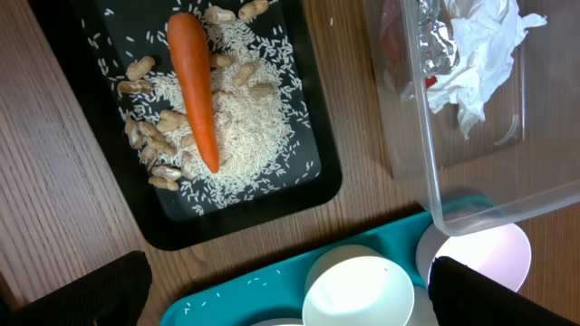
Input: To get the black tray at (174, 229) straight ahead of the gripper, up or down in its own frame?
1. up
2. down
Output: 2.
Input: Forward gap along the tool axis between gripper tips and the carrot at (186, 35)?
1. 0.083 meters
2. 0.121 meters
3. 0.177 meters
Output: 3.
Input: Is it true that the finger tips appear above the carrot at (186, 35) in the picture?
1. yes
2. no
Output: 2.
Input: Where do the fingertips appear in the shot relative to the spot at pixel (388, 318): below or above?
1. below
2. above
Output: 2.
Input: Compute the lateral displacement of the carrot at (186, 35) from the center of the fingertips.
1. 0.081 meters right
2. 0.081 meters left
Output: 2.
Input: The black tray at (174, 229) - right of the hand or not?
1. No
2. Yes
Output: 1.
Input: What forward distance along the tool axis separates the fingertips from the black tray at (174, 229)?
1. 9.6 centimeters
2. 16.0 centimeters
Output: 2.
